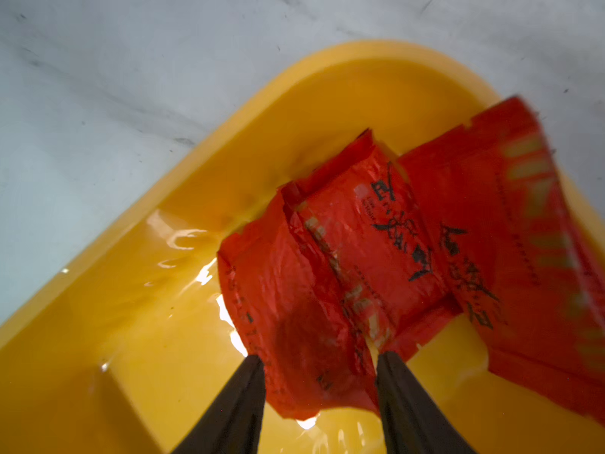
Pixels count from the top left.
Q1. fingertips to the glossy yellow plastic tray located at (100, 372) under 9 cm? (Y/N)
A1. N.

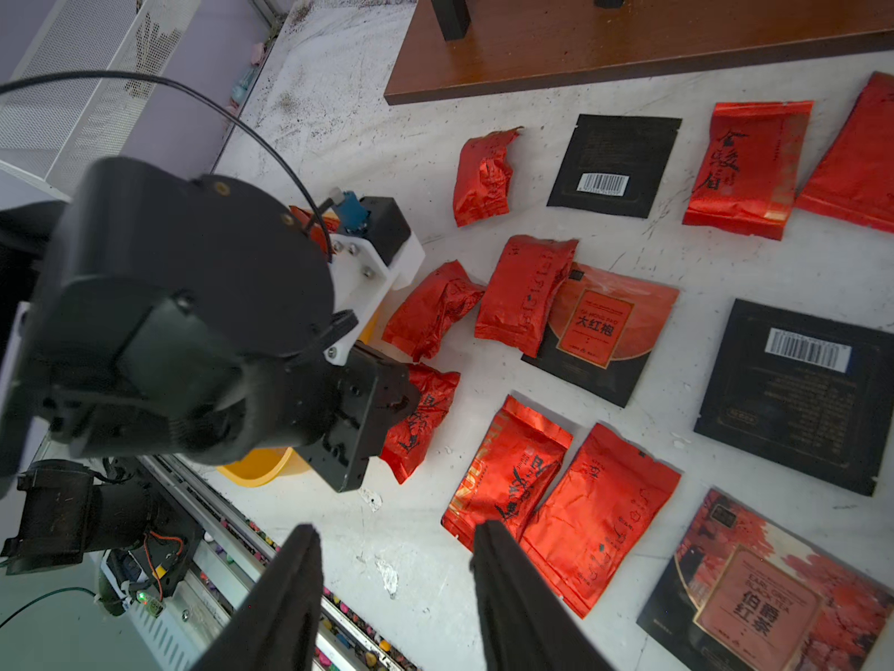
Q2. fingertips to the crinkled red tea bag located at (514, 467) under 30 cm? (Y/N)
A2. Y.

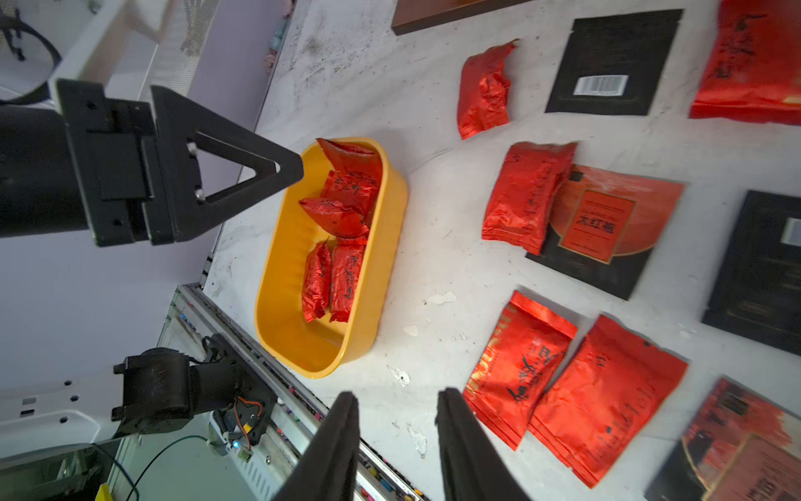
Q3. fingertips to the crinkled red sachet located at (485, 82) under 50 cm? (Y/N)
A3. Y.

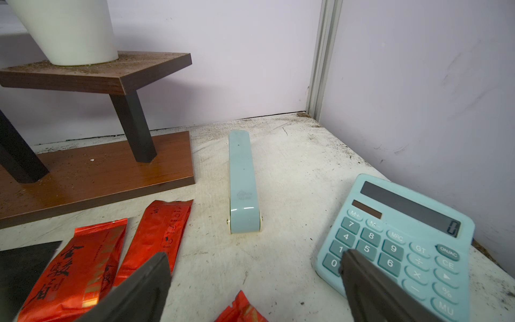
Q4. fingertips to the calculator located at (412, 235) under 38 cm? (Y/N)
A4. Y.

